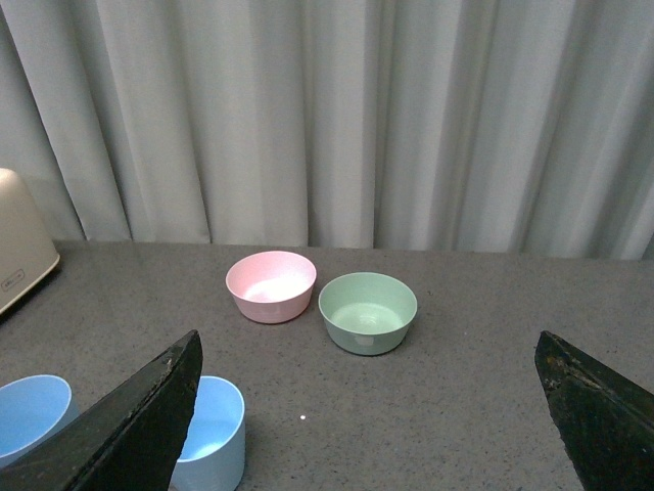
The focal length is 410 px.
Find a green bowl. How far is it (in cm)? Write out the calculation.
Location: (369, 309)
Edge pixels: (322, 313), (415, 313)
Size in the image = 415 - 322 = 93 px
Actual size ≈ 11.5 cm
Depth = focal length · actual size / size in the image = 410 · 11.5 / 93 = 50.7 cm
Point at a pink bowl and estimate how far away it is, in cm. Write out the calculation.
Location: (271, 281)
Edge pixels: (227, 286), (312, 286)
Size in the image = 312 - 227 = 85 px
Actual size ≈ 11.4 cm
Depth = focal length · actual size / size in the image = 410 · 11.4 / 85 = 55.0 cm
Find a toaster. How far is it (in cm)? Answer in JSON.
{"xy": [28, 253], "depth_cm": 57.0}
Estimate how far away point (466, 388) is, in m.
0.438
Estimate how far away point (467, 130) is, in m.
0.636
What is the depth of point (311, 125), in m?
0.636
